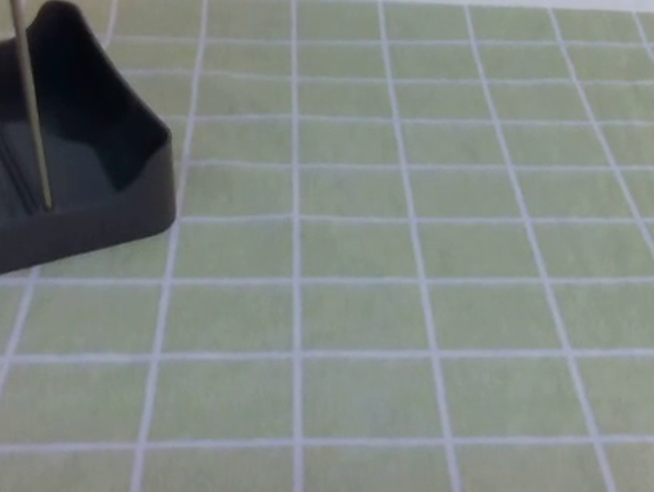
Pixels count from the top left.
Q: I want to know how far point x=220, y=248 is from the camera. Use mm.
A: It's about 383 millimeters away.
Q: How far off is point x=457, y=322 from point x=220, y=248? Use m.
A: About 0.097 meters.
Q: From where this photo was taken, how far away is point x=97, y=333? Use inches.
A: Approximately 13.5 inches.
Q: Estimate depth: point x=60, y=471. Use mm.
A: It's about 297 millimeters away.
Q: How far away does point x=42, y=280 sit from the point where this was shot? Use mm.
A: Looks like 364 millimeters.
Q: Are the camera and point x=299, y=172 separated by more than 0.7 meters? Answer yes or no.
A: No.
